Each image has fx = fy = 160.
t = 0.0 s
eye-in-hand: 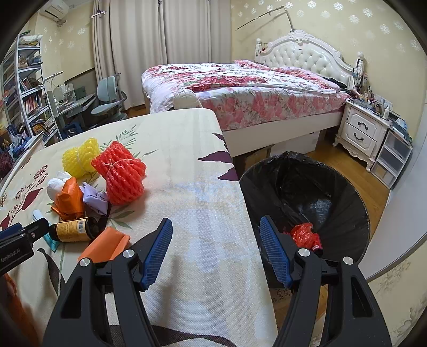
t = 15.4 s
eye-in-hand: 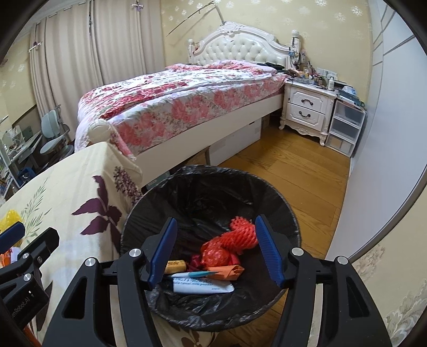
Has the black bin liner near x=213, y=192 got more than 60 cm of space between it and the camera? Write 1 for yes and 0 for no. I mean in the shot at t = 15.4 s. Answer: 0
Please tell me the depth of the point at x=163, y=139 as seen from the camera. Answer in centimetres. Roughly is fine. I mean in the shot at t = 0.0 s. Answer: The point at x=163, y=139 is at a depth of 26 cm.
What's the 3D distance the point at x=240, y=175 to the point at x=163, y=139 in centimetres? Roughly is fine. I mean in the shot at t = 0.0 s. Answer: Taking depth into account, the point at x=240, y=175 and the point at x=163, y=139 are 87 cm apart.
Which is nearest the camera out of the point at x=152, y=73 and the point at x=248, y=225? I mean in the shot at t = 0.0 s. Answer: Depth-wise, of the point at x=152, y=73 and the point at x=248, y=225, the nearer is the point at x=248, y=225.
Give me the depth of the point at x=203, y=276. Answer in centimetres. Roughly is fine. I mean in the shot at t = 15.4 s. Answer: Looking through the camera, the point at x=203, y=276 is about 23 cm away.
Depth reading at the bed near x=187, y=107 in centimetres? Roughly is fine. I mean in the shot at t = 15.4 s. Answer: The bed near x=187, y=107 lies at roughly 73 cm from the camera.
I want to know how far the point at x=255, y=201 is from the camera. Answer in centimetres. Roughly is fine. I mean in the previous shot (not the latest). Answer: The distance between the lens and the point at x=255, y=201 is 29 cm.
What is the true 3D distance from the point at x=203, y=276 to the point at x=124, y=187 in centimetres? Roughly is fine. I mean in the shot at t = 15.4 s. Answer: Between the point at x=203, y=276 and the point at x=124, y=187, the distance is 25 cm.
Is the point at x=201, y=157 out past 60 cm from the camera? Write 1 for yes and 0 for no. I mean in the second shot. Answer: 1
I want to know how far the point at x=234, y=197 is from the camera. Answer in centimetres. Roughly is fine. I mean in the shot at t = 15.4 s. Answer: The distance between the camera and the point at x=234, y=197 comes out to 33 cm.
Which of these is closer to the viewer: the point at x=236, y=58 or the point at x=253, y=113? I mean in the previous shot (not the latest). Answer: The point at x=236, y=58 and the point at x=253, y=113 differ in depth, and the closer of them is the point at x=253, y=113.
